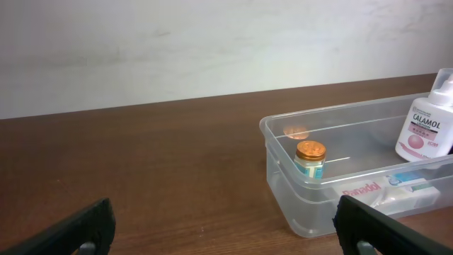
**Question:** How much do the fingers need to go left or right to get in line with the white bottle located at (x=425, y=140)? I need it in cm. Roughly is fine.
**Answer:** Right: 29 cm

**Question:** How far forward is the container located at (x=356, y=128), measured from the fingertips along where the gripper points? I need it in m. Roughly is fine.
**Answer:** Approximately 0.25 m

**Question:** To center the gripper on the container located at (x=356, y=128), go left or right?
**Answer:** Right

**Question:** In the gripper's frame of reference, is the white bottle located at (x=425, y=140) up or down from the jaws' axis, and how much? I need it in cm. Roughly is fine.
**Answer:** Down: 9 cm

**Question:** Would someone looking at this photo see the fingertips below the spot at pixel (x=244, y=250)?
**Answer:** No

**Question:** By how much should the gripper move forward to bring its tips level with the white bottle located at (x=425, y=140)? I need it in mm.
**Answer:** Approximately 220 mm

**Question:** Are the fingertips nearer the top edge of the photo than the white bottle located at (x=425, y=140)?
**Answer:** No

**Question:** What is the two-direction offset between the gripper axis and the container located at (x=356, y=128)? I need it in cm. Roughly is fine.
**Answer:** Right: 20 cm, then down: 8 cm

